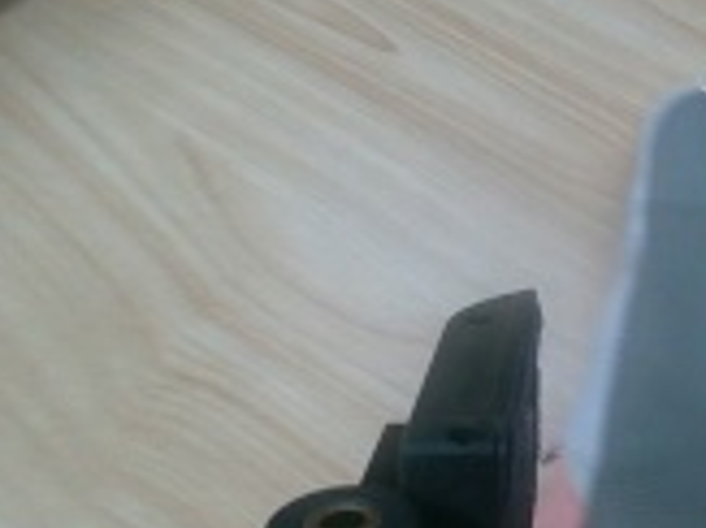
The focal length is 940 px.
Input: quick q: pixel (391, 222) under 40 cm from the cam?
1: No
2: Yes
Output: 2: Yes
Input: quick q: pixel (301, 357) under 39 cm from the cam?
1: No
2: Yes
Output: 2: Yes
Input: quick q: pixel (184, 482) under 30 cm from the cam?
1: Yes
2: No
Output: 1: Yes
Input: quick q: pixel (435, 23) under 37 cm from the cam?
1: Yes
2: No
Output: 1: Yes
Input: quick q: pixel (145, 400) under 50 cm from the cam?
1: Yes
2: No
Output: 1: Yes
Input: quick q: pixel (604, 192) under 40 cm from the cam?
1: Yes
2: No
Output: 1: Yes
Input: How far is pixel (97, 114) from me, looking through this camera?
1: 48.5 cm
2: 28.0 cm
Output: 2: 28.0 cm
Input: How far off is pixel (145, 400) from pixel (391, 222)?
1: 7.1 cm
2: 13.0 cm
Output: 1: 7.1 cm
